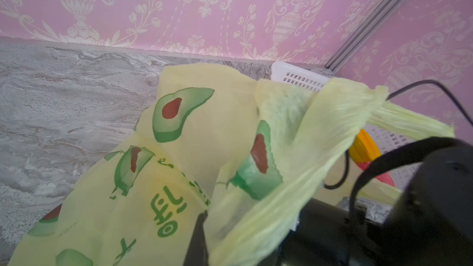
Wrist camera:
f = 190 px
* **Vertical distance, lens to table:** 31.6 cm.
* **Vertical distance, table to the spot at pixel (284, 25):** 11.0 cm.
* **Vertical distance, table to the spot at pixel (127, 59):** 0.0 cm.
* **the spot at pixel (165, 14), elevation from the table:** 8.4 cm.
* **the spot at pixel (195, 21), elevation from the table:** 8.1 cm.
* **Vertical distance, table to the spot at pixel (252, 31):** 7.7 cm.
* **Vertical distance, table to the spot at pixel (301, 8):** 16.4 cm.
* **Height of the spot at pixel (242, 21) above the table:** 10.1 cm.
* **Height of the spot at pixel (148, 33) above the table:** 3.1 cm.
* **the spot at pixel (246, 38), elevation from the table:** 5.5 cm.
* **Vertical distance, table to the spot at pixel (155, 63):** 0.0 cm.
